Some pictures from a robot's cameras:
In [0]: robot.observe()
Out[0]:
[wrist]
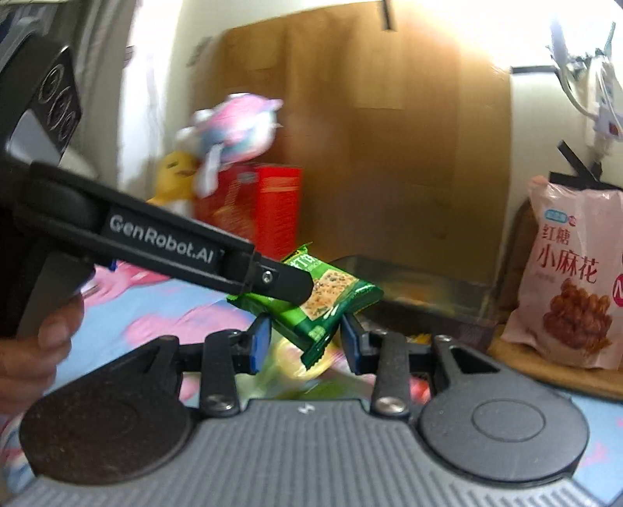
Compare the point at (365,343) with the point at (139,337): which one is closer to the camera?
The point at (365,343)

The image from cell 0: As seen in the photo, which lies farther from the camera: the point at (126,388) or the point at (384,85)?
The point at (384,85)

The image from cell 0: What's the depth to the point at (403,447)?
Roughly 1.7 in

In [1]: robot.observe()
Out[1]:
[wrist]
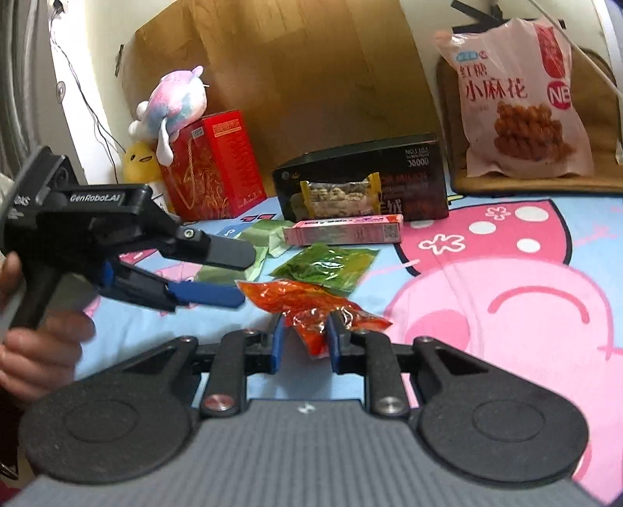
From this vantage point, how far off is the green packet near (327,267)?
Roughly 9.8 in

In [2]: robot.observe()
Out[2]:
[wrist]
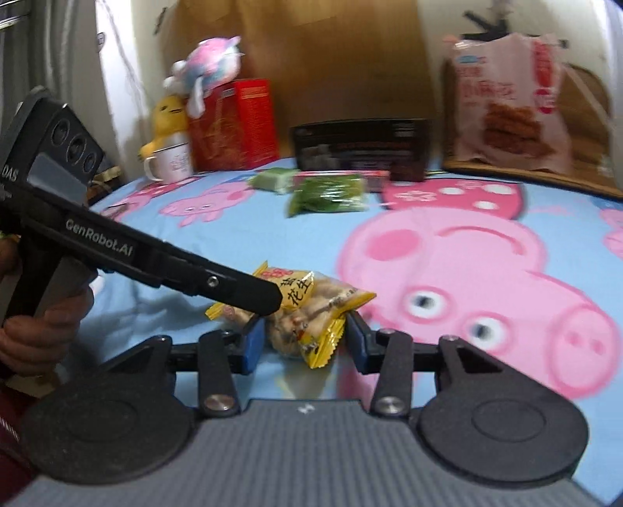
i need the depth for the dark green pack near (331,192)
Roughly 12.5 in

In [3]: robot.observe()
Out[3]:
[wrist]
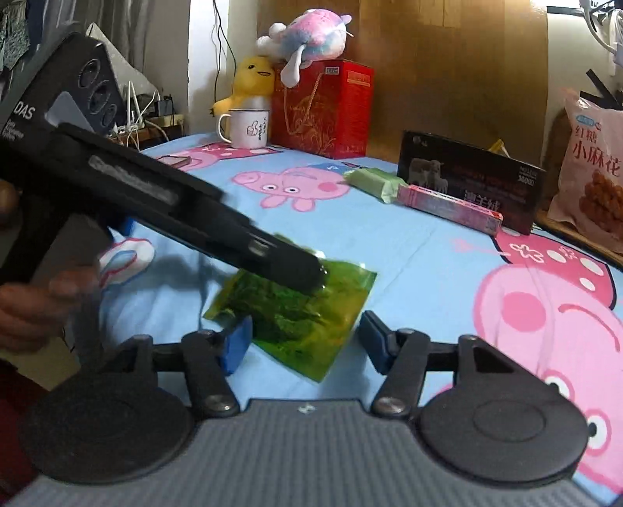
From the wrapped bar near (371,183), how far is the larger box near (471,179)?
Roughly 5.1 in

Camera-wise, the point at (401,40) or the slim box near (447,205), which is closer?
The slim box near (447,205)

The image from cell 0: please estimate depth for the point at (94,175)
Roughly 29.1 in

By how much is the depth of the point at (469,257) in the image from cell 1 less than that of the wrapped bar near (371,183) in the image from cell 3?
5.3 in

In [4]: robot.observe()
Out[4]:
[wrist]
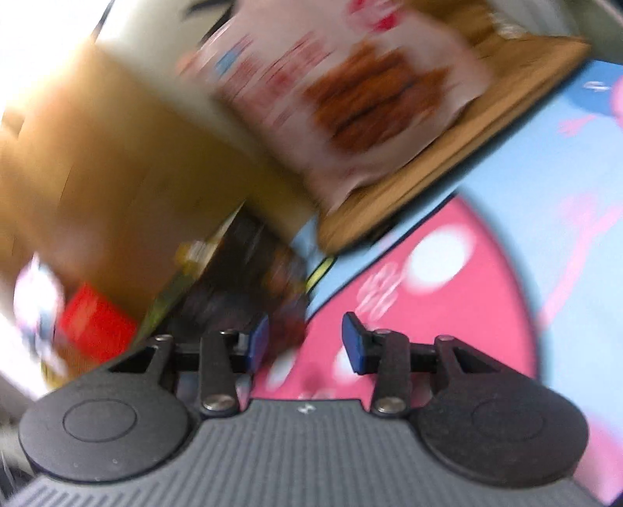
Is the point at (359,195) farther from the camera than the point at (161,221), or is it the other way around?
The point at (161,221)

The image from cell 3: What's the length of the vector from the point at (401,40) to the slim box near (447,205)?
Roughly 16.2 in

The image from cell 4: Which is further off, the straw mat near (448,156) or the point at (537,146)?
The straw mat near (448,156)

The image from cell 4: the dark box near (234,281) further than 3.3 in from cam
Yes

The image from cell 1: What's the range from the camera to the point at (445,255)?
Roughly 8.9 in

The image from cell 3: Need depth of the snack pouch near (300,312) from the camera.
Roughly 5.7 in

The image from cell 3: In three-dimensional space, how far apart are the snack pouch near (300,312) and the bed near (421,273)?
Roughly 4.3 in

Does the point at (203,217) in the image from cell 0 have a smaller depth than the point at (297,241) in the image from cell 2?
No

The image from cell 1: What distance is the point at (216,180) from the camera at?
Roughly 19.9 in

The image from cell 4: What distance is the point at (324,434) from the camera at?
Roughly 1.9 in

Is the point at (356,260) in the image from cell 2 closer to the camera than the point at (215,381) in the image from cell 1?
No

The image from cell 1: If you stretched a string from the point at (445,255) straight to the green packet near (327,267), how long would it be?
Roughly 4.0 in

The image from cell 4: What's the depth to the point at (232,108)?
Roughly 12.3 in

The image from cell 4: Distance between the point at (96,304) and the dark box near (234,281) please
Roughly 15.2 in

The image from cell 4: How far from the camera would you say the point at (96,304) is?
Roughly 15.7 in

